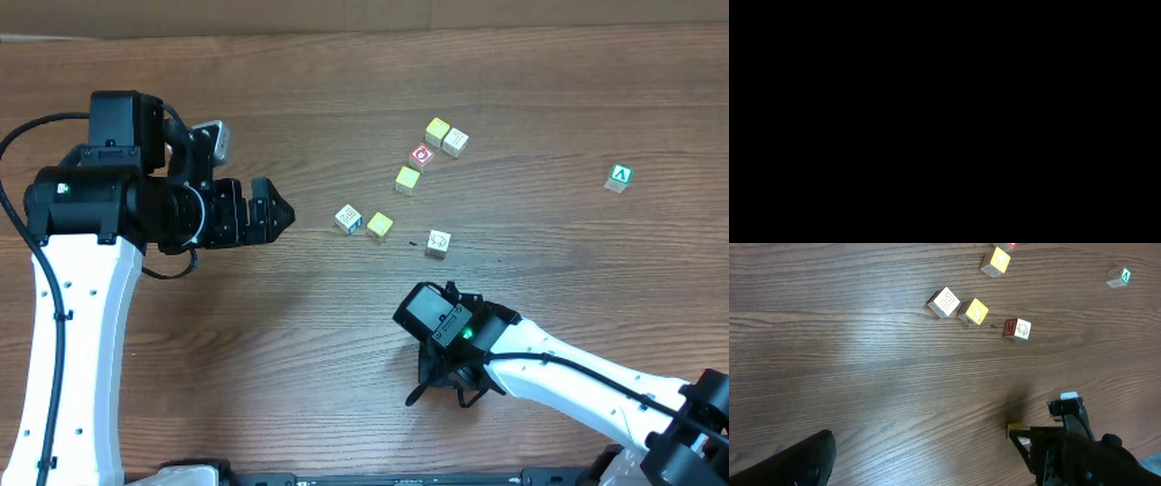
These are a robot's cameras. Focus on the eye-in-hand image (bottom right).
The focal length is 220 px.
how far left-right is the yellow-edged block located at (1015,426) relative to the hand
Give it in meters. The sideways correction needed to align the end effector with the yellow-edged block located at (1015,426) is 0.131 metres right.
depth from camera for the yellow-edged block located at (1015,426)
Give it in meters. The yellow-edged block located at (1015,426) appears at a camera distance of 0.412 metres.
